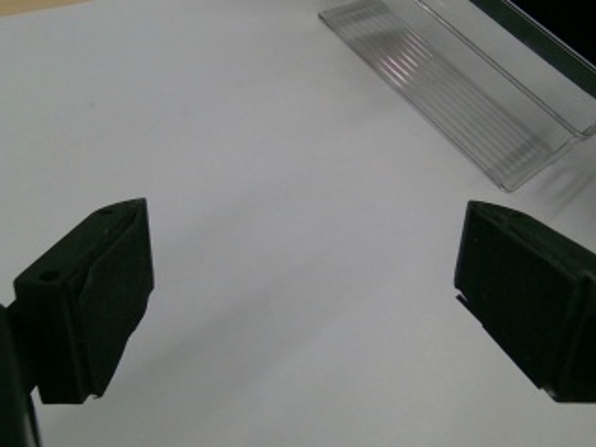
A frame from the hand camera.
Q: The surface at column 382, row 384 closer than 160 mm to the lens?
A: No
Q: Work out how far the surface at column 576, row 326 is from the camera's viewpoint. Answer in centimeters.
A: ~7.1 cm
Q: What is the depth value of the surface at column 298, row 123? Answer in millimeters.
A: ~323 mm
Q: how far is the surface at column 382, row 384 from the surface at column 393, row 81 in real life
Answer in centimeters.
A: ~27.5 cm
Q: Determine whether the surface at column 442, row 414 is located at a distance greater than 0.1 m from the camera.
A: Yes
